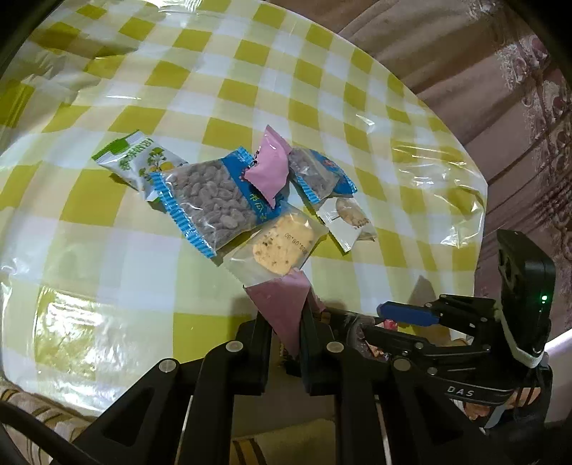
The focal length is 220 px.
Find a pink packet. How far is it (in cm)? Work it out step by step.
Location: (270, 168)
Edges: (254, 158), (288, 175)
Span in the image = sqrt((288 - 254)^2 + (175 - 158)^2) = 38 px
Actual span ≈ 3.3 cm
Depth = focal length * actual span / span in the image = 220 * 3.3 / 38 = 19.1 cm
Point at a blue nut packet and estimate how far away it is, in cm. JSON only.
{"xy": [211, 200], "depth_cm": 15.5}
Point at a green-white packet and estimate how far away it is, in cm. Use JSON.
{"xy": [139, 161], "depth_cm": 13.2}
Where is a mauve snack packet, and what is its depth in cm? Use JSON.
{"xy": [282, 304], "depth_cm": 10.2}
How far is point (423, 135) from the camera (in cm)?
34.7
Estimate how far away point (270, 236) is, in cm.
16.8
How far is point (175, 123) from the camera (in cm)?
19.2
